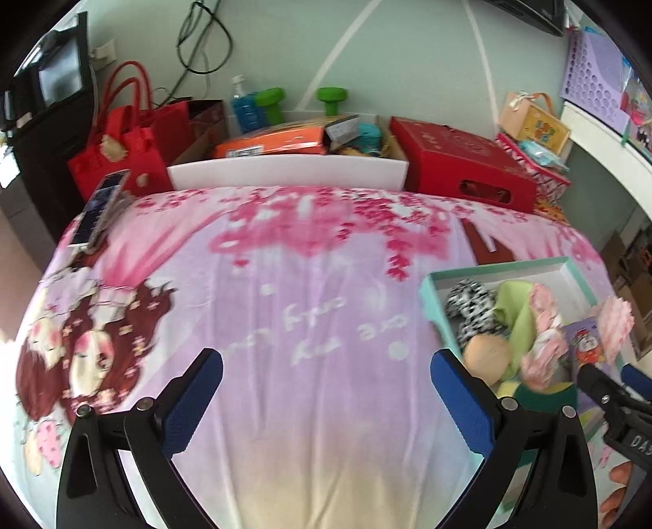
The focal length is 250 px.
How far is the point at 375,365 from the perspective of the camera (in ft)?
0.638

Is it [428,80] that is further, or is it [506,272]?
[428,80]

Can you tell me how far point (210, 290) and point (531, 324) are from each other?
1.017 feet

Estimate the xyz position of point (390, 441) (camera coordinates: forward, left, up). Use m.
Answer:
(0.155, -0.049, -0.121)

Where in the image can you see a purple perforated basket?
(595, 69)

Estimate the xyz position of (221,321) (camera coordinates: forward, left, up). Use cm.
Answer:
(21.3, 9.4, -3.8)

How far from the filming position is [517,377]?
0.153 m

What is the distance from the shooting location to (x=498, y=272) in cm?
24.0

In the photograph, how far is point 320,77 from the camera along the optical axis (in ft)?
1.532

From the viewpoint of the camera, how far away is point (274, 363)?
0.193 metres

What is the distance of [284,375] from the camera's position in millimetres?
187

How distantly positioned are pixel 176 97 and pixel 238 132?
226 mm

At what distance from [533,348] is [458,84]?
0.672 m

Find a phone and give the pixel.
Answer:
(98, 214)

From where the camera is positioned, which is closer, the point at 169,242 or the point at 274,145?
the point at 169,242

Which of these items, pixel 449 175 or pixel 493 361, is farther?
pixel 449 175

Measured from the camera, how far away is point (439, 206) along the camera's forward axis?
0.339m

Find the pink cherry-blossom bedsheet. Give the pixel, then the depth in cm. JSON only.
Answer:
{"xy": [310, 309], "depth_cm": 22.7}

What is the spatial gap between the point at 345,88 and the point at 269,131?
0.914 ft

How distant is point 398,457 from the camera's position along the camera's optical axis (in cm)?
14.6
